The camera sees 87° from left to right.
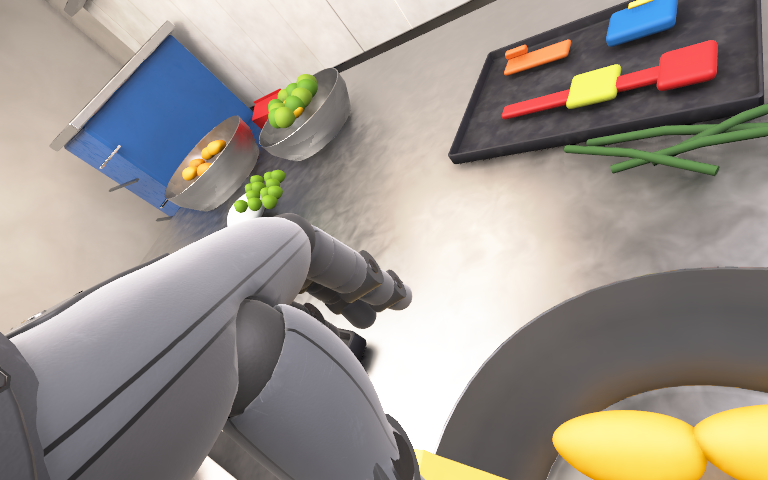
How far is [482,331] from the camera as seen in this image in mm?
738

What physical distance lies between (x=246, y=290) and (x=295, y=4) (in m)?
2.17

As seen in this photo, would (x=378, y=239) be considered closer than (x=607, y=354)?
No

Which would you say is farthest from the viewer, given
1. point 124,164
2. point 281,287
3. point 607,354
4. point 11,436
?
point 124,164

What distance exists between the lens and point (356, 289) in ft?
0.55

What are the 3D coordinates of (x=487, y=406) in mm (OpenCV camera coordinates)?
(130, 210, 507)

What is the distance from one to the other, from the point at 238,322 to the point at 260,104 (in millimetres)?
2214

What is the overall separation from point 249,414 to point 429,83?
1461mm

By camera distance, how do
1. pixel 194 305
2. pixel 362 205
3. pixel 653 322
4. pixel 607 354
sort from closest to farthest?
1. pixel 194 305
2. pixel 653 322
3. pixel 607 354
4. pixel 362 205

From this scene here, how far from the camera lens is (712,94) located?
2.372 feet

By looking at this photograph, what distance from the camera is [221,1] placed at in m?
2.05

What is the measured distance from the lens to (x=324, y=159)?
5.157ft

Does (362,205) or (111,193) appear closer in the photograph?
(362,205)

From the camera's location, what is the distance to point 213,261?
0.09m

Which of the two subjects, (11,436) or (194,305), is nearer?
(11,436)

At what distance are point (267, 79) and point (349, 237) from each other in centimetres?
171.1

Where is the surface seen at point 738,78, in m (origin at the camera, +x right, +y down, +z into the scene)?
(0.626, -0.285, 0.710)

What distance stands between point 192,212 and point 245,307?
7.763ft

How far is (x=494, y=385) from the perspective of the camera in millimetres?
503

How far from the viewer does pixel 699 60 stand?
73.9 cm

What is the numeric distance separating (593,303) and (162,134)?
94.13 inches

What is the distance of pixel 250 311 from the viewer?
0.279 ft

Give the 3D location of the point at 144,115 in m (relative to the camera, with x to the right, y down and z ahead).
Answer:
(-1.291, -0.671, 2.169)
